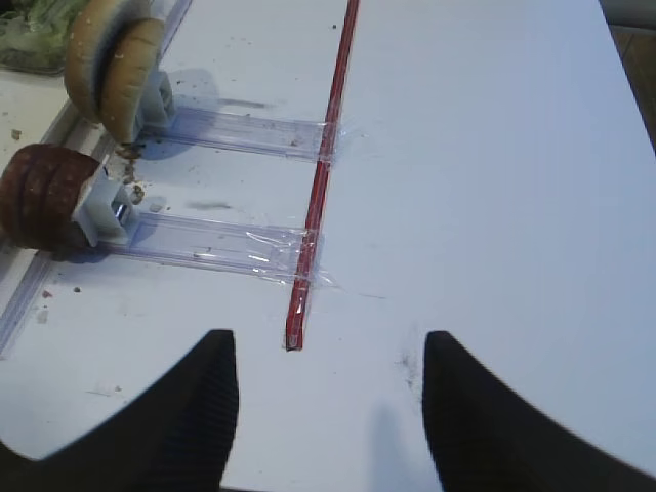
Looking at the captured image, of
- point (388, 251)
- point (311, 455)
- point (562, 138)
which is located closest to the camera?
point (311, 455)

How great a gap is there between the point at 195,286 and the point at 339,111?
0.19 metres

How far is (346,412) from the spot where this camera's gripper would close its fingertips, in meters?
0.17

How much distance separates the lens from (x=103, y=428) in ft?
0.26

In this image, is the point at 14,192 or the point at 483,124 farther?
the point at 483,124

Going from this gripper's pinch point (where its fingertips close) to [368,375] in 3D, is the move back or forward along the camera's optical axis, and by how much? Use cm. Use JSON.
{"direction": "forward", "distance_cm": 17.2}

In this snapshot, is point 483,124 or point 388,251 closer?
point 388,251

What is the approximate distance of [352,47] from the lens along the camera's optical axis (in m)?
0.47

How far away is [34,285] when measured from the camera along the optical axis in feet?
1.03

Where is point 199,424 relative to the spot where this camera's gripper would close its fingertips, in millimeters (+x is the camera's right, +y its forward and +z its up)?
(-24, -28, -2)

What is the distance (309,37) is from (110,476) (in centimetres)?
46.7

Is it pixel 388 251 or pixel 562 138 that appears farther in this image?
pixel 562 138

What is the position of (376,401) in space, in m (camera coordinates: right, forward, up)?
(0.026, 0.283, -0.096)

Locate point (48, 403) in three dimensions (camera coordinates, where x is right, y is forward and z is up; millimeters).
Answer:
(-153, 273, -93)

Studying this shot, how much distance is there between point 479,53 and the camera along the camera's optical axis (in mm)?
479

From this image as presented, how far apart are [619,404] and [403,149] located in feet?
0.74

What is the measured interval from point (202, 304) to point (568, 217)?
26.5 centimetres

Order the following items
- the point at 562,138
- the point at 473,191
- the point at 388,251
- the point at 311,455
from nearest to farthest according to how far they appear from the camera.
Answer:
the point at 311,455 < the point at 388,251 < the point at 473,191 < the point at 562,138

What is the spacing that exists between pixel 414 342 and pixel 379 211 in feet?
0.33

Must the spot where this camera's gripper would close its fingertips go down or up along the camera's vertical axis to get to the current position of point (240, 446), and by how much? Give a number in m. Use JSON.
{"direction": "down", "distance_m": 0.081}

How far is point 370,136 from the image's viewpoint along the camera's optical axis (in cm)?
40.6

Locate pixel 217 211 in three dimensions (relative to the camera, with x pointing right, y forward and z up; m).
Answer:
(-0.080, 0.354, 0.013)

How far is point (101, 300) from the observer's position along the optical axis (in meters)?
0.31

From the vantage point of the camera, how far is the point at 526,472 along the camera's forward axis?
0.07m

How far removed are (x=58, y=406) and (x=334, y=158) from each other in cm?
24.3

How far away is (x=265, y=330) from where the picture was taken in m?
0.30

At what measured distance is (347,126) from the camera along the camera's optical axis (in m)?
0.41
